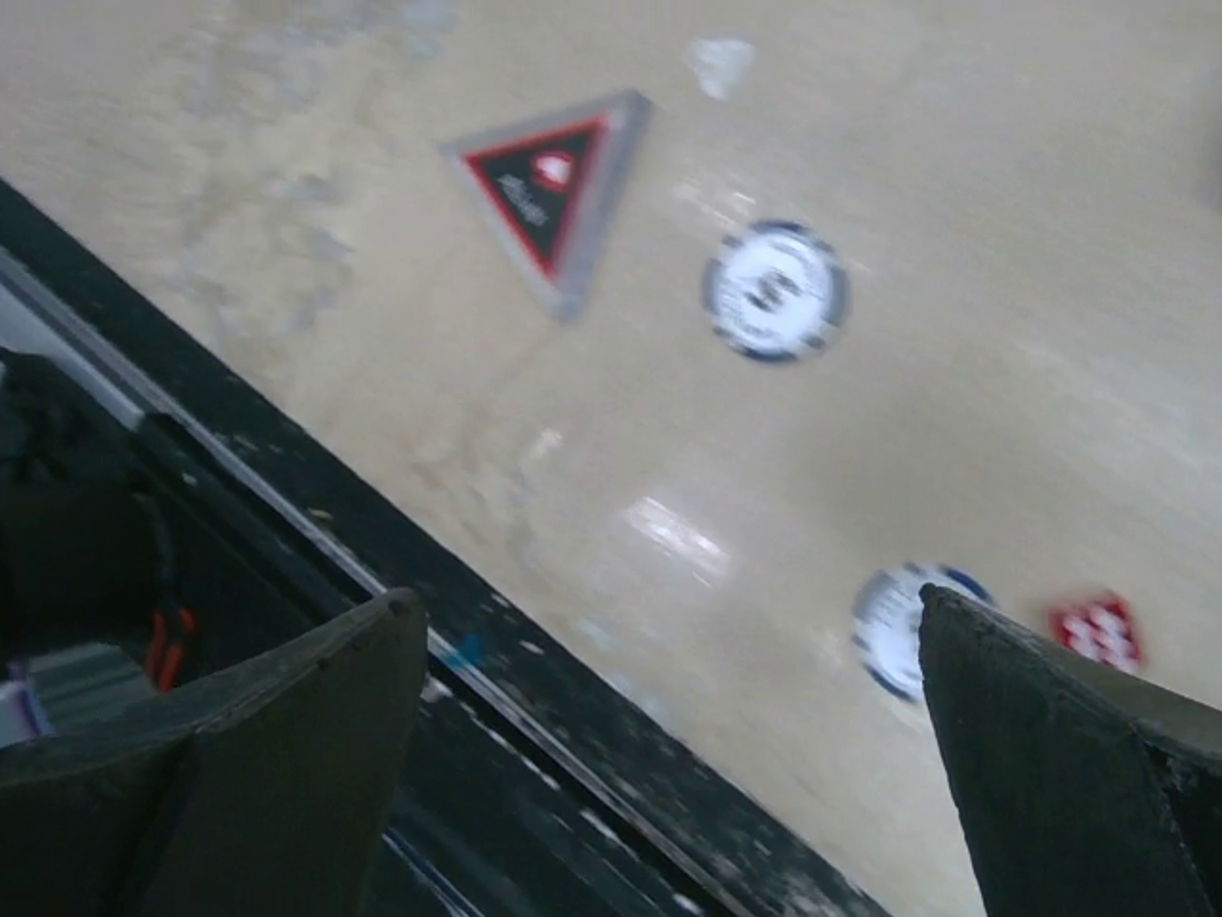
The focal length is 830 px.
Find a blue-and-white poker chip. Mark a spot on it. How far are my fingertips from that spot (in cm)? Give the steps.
Where the fingertips would meet: pixel (667, 617), depth ≈ 14.8 cm
Blue-and-white poker chip: pixel (778, 281), depth ≈ 23.9 cm
Forward = object depth − fingertip depth = 23.9 − 14.8 = 9.1 cm
Right of the fingertips ≈ 3.1 cm
Down from the fingertips ≈ -8.0 cm
Distance = √(forward² + right² + down²) = √(9.1² + 3.1² + (-8.0)²) = 12.5 cm
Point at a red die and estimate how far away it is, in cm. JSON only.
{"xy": [1093, 625], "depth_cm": 20.3}
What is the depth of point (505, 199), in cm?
27.1
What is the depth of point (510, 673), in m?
0.286
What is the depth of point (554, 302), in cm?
26.7
